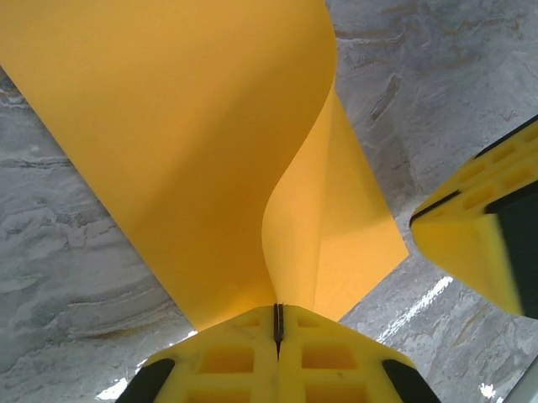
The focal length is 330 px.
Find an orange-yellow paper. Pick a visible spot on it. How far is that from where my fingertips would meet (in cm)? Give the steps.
Where the fingertips would meet: at (277, 326), depth ~ 9.3 cm
Orange-yellow paper: at (195, 111), depth ~ 11.1 cm
Ahead = object depth - fingertip depth = 11.1 - 9.3 = 1.8 cm
Right of the fingertips ~ -2.7 cm
Down from the fingertips ~ -6.5 cm
Distance = sqrt(ahead**2 + right**2 + down**2) = sqrt(1.8**2 + (-2.7)**2 + (-6.5)**2) = 7.3 cm
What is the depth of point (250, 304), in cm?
12.4
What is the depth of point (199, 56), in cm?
11.0
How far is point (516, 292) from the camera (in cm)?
9.4
